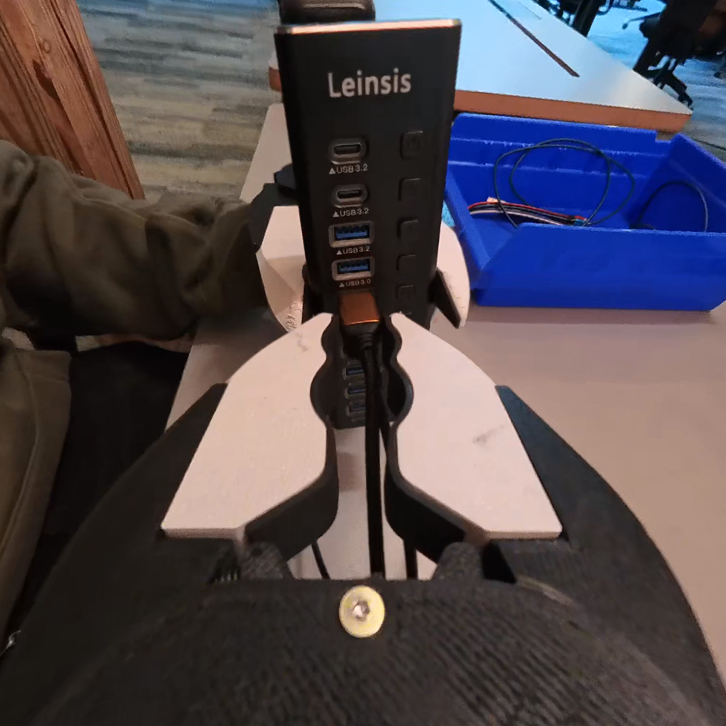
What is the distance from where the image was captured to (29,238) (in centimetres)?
26.1

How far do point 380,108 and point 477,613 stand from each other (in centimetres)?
11.7

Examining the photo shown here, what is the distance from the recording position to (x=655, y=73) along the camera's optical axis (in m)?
3.012

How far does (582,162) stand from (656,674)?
21.79 inches

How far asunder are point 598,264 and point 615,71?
785 millimetres

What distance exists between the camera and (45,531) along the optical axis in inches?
9.79

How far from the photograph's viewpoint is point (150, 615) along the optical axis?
0.055 meters

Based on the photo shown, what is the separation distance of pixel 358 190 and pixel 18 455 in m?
0.241

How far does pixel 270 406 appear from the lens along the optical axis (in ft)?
0.291

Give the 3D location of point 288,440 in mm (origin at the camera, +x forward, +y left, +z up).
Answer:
(80, 15, -15)

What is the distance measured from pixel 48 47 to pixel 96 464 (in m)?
0.672

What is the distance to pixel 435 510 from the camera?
0.224 feet

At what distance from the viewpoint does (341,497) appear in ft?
0.853

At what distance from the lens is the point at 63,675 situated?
0.162 feet

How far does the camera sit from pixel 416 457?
0.253 feet

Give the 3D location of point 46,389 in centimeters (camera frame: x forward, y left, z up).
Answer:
(26.0, 21.4, -1.7)

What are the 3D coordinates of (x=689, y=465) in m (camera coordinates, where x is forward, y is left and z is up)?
(0.302, -0.250, -0.077)

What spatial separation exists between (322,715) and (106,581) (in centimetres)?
3.7
